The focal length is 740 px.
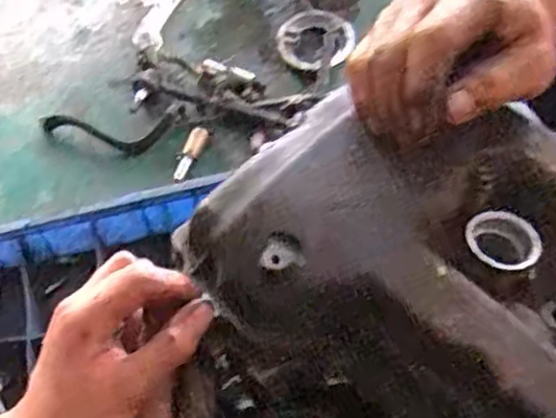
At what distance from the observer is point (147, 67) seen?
4.007 ft

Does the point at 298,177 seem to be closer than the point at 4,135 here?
Yes

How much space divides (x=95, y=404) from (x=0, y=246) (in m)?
0.670

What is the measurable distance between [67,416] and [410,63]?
24.5 cm

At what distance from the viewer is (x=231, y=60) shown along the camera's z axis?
1.261 meters

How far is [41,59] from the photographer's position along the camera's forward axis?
127.0 centimetres

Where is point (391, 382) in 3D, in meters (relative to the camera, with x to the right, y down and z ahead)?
(0.058, 0.088, 0.376)

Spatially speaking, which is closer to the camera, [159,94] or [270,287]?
[270,287]

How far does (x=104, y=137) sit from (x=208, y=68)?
198 mm

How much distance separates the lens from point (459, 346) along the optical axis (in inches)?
13.67

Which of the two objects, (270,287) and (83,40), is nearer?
(270,287)

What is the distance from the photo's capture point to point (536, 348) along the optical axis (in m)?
0.342

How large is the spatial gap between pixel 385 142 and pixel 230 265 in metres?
0.104

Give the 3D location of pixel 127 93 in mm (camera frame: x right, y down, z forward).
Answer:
(-243, -186, 1197)

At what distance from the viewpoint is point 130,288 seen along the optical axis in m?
0.374

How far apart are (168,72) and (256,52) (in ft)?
0.506

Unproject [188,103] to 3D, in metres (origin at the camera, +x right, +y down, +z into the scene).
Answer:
(-0.143, -0.165, 1.177)

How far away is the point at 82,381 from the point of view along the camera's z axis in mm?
366

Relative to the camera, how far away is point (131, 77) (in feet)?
3.982

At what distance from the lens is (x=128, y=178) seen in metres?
1.137

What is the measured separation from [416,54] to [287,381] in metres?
0.178
